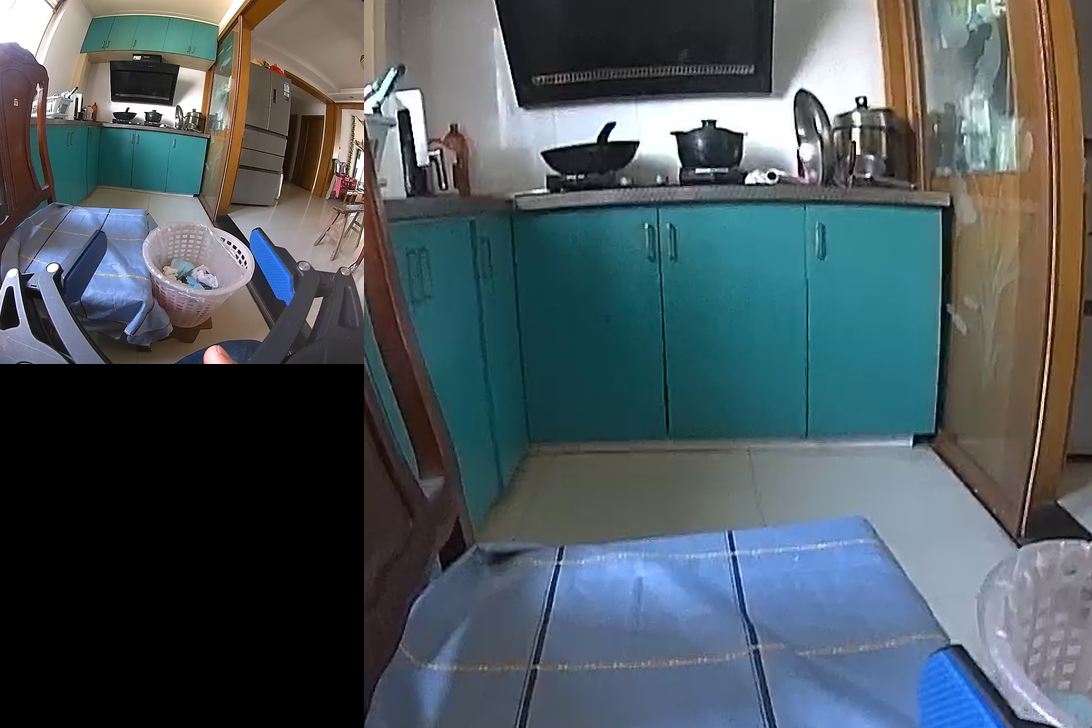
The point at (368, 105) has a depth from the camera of 1.1 metres.
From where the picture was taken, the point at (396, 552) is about 0.4 metres away.
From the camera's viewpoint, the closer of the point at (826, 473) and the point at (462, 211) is the point at (462, 211).
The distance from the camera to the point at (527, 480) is 1.8 metres.
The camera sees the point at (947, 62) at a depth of 1.9 metres.
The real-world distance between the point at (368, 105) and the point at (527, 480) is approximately 1.1 metres.
